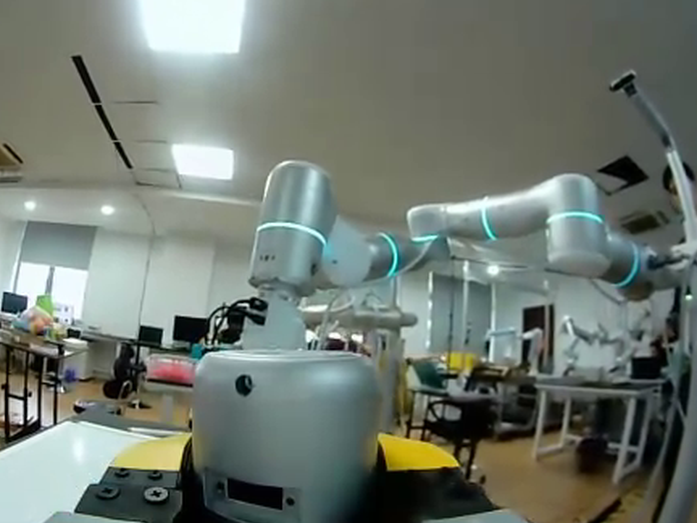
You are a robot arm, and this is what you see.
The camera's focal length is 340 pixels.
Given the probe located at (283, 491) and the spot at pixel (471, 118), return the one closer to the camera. The probe located at (283, 491)
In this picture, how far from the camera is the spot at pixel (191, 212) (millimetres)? Roughly 4050 millimetres
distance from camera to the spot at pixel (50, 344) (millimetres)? Roughly 1383 millimetres
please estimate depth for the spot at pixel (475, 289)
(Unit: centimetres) Roughly 501.5 centimetres
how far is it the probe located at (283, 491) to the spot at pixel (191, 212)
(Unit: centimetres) Roughly 451.4 centimetres
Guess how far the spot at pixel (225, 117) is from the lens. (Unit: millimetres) Roughly 2438 millimetres
